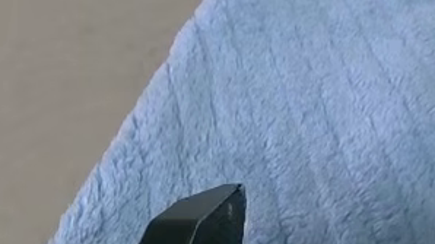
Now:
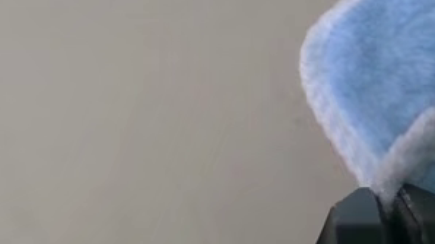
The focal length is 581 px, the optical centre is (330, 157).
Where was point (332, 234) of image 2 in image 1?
on the gripper
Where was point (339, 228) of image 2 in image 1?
on the gripper
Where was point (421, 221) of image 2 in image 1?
on the gripper
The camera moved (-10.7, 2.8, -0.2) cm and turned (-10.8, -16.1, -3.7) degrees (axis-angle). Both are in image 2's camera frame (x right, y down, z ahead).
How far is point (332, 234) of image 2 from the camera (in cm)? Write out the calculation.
Match in image 1: it moves with the camera, so can't triangulate
Depth ≈ 7.6 cm
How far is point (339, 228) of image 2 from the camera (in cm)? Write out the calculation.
Match in image 1: it moves with the camera, so can't triangulate
Depth ≈ 7.7 cm
